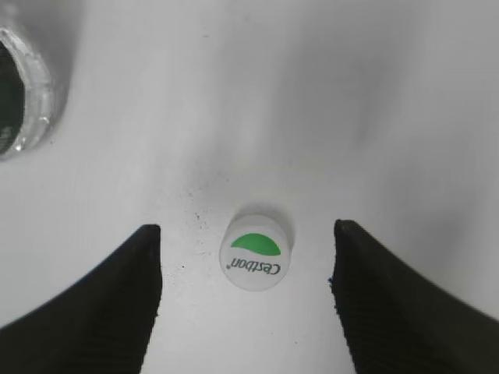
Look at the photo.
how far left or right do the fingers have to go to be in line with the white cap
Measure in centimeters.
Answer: 0.4 to the right
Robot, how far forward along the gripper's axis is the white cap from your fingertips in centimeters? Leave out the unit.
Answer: 3.5
